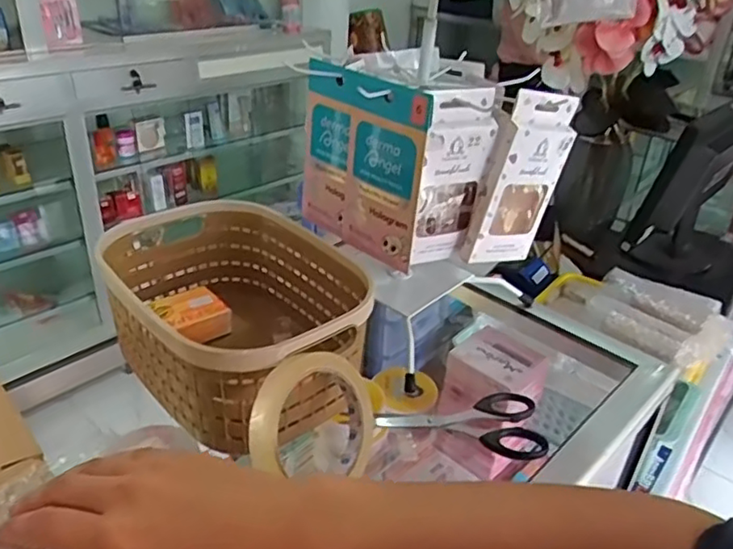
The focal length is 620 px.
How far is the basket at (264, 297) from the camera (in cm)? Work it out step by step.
Opposite edges: (107, 299), (374, 299)
Physical span across the line of sight ≈ 21.3 cm
Span in pixels = 374 − 107 = 267 px
Depth = focal length × physical span / span in pixels = 620 × 21.3 / 267 = 49.5 cm
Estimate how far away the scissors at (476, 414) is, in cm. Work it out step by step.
Opposite edges: (375, 414), (544, 456)
Physical span across the line of sight ≈ 13.4 cm
Span in pixels = √((544 − 375)² + (456 − 414)²) = 174 px
Depth = focal length × physical span / span in pixels = 620 × 13.4 / 174 = 47.7 cm
